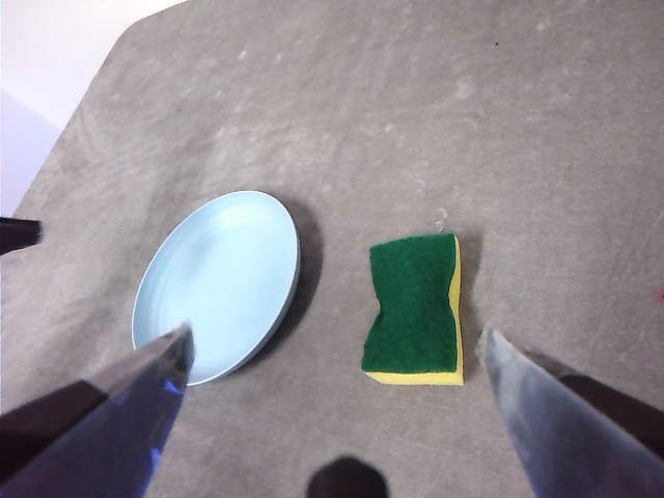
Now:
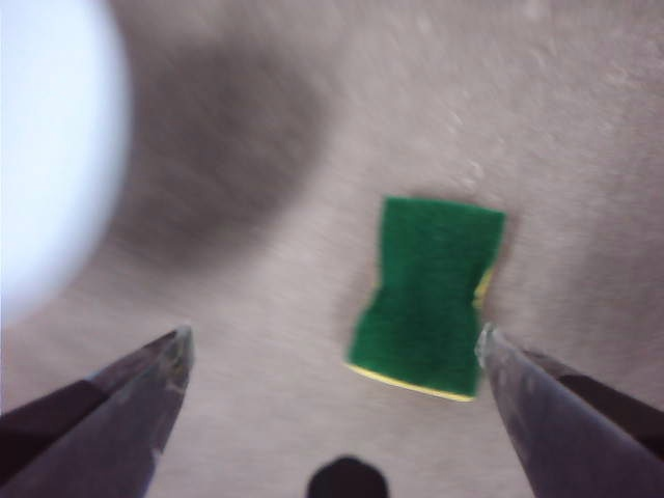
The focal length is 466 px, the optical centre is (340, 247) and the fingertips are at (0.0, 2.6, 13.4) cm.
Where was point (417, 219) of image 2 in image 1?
[392, 254]
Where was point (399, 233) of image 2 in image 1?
[382, 268]
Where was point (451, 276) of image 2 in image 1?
[422, 287]
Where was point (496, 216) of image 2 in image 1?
[448, 236]
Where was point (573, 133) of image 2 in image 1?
[508, 165]
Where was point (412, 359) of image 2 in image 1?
[404, 353]
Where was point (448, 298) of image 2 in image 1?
[423, 303]
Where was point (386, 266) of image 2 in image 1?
[378, 294]
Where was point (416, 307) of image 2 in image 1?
[401, 316]
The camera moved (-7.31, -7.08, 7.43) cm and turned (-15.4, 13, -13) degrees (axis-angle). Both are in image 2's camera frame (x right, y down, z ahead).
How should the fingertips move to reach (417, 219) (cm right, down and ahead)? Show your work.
In image 1: (392, 254)
Lens distortion: small
With the camera's turn undone = (392, 254) rotated by (15.4, -13, 13) degrees = (298, 126)
Parallax in x = 298 - 417 = -119 px
Pixels from centre = 298 - 340 = -42 px
Depth = (focal length * move right - pixels from centre * move ahead) / parallax = (466 * (-7.31) - (-42) * 7.43) / (-119) = (-3406.46 - (-312.06)) / (-119) = -3094.4 / (-119) = 26.0 cm
Right of the camera = (x - centre x) * depth / focal length = (417 - 340) * 26.0 / 466 = 4.3 cm
Down from the camera = (y - centre y) * depth / focal length = (219 - 247) * 26.0 / 466 = -1.6 cm
From the fingertips = (right, down, depth) - fingertips = (4.3, -1.6, 26.0) - (0.0, 2.6, 13.4) = (4.3, -4.2, 12.6) cm
Between the fingers? no
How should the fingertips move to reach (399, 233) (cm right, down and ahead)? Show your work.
In image 1: (382, 268)
Lens distortion: small
With the camera's turn undone = (382, 268) rotated by (15.4, -13, 13) degrees = (284, 138)
Parallax in x = 284 - 399 = -115 px
Pixels from centre = 284 - 340 = -56 px
Depth = (focal length * move right - pixels from centre * move ahead) / parallax = (466 * (-7.31) - (-56) * 7.43) / (-115) = (-3406.46 - (-416.08)) / (-115) = -2990.38 / (-115) = 26.0 cm
Right of the camera = (x - centre x) * depth / focal length = (399 - 340) * 26.0 / 466 = 3.3 cm
Down from the camera = (y - centre y) * depth / focal length = (233 - 247) * 26.0 / 466 = -0.8 cm
From the fingertips = (right, down, depth) - fingertips = (3.3, -0.8, 26.0) - (0.0, 2.6, 13.4) = (3.3, -3.4, 12.6) cm
Between the fingers? no
